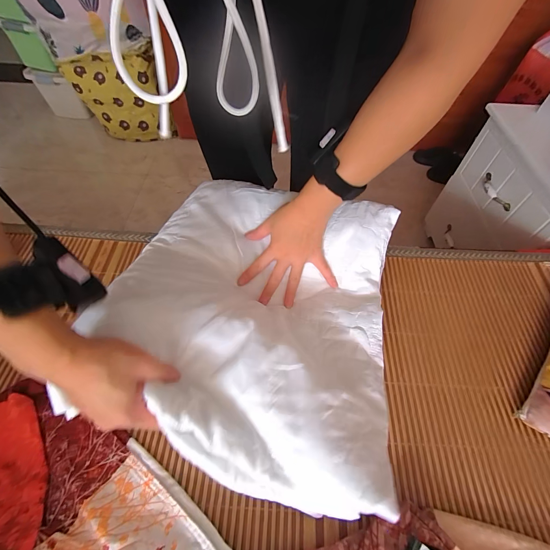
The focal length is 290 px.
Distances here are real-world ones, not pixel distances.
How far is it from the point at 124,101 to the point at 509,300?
5.203ft

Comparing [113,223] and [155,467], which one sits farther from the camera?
[113,223]

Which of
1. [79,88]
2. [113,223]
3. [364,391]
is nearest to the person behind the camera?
[364,391]

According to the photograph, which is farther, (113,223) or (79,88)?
(79,88)

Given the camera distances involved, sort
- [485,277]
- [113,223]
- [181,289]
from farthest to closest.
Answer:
[113,223] > [485,277] > [181,289]

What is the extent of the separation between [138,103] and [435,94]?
144.5 cm

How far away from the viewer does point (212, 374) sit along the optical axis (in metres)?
0.31

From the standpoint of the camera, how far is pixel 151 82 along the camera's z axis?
128.1cm

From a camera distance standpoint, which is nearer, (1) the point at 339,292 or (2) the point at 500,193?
(1) the point at 339,292

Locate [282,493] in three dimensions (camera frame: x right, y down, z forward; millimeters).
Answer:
(7, 208, 278)

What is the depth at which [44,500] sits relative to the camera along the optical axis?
337 millimetres

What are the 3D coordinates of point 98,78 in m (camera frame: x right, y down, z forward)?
(-0.750, -0.836, 1.248)

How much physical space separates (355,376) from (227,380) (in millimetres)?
151

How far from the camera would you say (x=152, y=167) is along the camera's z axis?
139.6cm

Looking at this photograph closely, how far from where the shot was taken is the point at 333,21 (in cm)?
31.9

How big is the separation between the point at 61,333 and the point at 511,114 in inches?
42.68

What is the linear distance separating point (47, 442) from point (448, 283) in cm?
83.6

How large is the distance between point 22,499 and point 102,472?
0.08m

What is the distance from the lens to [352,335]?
0.39 meters

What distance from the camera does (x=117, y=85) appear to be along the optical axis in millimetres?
1266

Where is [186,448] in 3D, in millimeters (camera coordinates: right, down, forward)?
(-80, 158, 266)

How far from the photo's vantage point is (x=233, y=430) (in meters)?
0.28

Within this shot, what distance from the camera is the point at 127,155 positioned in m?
1.43
